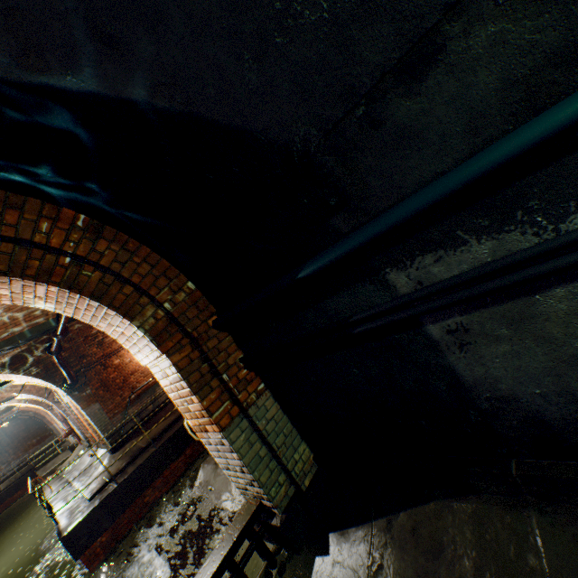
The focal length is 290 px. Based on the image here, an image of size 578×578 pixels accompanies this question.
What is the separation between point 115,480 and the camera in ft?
27.0

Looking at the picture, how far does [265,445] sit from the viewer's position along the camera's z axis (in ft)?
10.5

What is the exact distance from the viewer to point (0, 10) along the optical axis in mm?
1373

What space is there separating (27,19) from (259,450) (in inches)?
144

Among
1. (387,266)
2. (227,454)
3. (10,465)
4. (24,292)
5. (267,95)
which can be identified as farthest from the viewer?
(10,465)

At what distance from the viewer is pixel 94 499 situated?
8227 mm

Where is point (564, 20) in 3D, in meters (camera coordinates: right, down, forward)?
(1.01, -0.99, 1.06)

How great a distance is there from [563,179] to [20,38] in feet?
8.89

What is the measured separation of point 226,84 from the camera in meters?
1.62

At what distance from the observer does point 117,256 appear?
9.07 ft

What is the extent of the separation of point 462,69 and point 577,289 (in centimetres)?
118

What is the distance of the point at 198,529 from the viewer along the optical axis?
436 centimetres

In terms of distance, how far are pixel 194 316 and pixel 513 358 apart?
2686 mm

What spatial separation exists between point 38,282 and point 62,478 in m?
16.7

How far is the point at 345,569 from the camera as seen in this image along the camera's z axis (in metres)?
2.57

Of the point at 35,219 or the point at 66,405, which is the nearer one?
the point at 35,219

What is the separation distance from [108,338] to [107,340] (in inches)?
3.1

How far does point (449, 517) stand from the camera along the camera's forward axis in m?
2.23

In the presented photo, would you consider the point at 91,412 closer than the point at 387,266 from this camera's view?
No

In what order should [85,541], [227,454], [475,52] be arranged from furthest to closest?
[85,541]
[227,454]
[475,52]

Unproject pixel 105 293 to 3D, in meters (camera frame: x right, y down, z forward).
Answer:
(-1.73, 0.04, 2.72)

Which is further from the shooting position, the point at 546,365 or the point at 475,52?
the point at 546,365

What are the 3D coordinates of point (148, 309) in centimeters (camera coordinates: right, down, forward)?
(-141, 20, 291)
